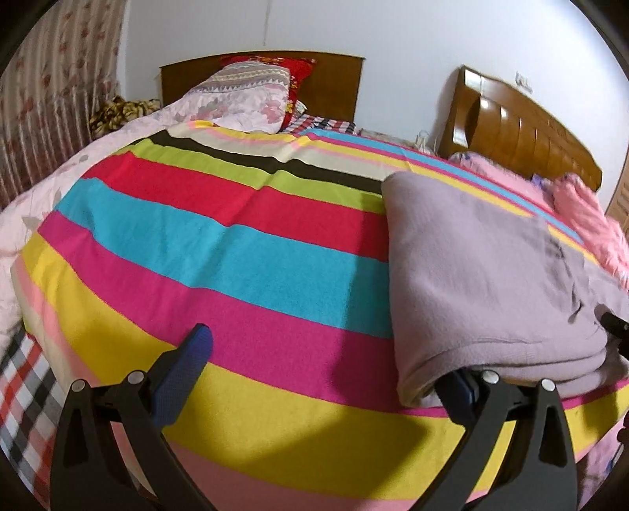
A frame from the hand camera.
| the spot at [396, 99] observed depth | 123.1 centimeters |
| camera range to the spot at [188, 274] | 15.0 centimeters |
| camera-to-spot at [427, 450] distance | 8.1 centimeters |
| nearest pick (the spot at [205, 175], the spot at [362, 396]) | the spot at [362, 396] |
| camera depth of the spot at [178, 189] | 21.6 centimeters |
